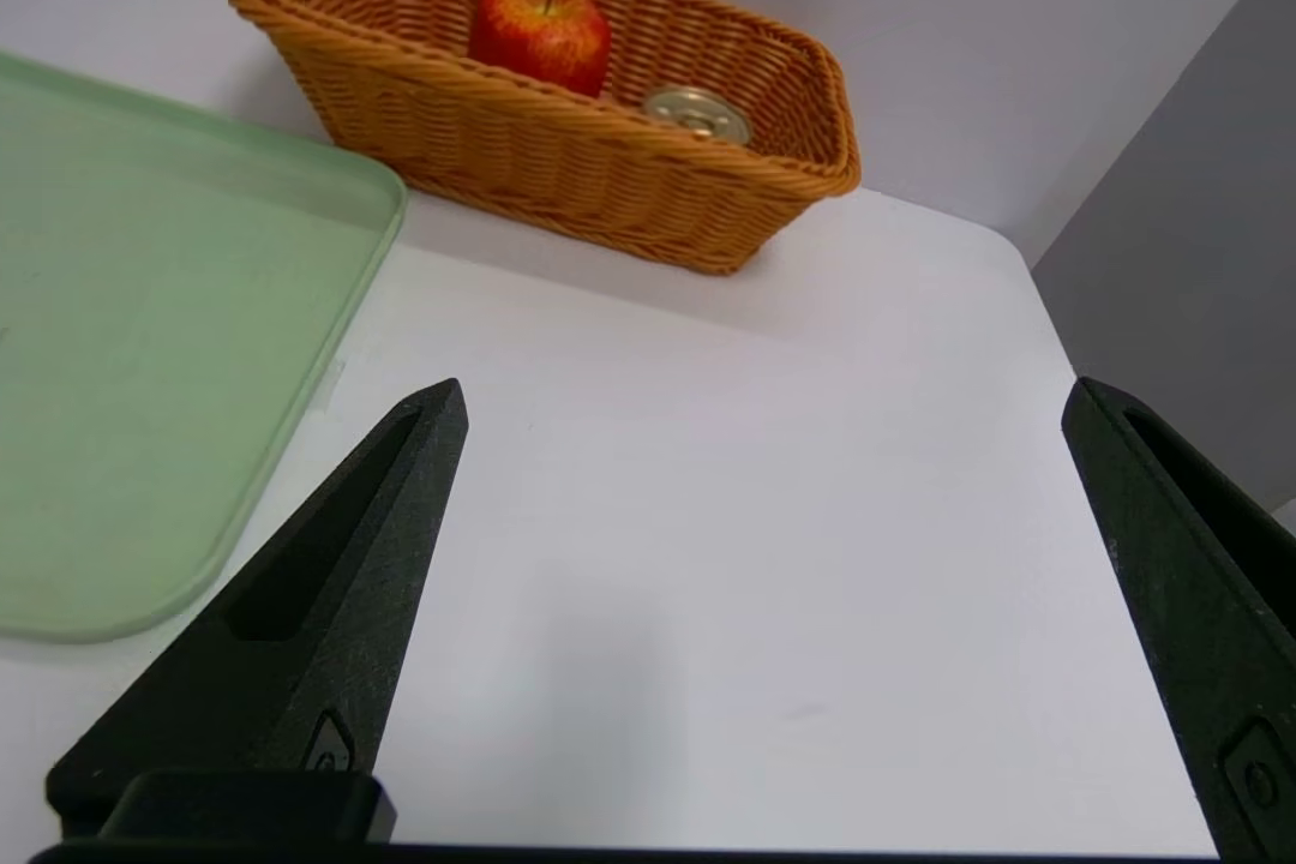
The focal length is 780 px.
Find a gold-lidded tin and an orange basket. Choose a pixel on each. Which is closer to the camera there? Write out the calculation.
Gold-lidded tin: pixel (723, 118), depth ≈ 46.3 cm
Orange basket: pixel (552, 157), depth ≈ 37.3 cm
Depths: 37.3 < 46.3
Answer: orange basket
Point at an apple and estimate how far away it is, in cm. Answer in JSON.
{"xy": [541, 37], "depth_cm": 40.6}
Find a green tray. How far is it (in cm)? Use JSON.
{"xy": [157, 241], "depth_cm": 32.9}
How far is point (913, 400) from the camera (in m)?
0.421
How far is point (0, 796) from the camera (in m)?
0.194
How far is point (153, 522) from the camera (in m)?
0.250
